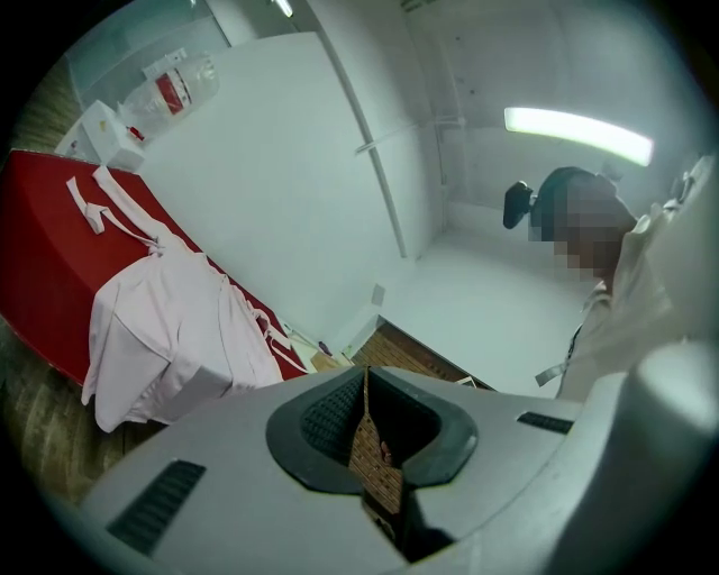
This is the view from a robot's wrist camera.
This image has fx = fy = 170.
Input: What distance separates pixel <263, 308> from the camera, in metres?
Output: Roughly 1.004 metres.
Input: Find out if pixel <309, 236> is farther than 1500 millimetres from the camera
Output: no
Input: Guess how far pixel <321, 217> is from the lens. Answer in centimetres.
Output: The depth is 112.9 centimetres.
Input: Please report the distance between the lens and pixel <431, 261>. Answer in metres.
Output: 1.964 metres from the camera.
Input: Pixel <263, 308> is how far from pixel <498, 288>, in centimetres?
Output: Just about 207.5 centimetres.
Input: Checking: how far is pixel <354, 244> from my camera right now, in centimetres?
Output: It's about 142.1 centimetres away.
